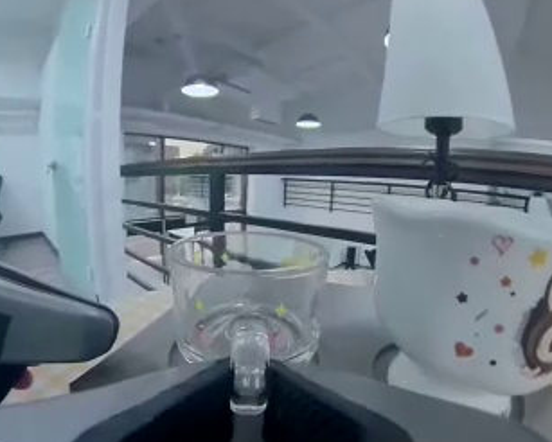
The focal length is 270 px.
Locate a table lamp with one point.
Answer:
(445, 56)

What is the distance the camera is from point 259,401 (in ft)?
0.306

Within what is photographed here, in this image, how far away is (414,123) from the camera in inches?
11.81

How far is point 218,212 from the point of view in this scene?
41.50 inches

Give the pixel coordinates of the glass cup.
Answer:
[250, 302]

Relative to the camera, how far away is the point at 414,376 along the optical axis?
0.134 metres
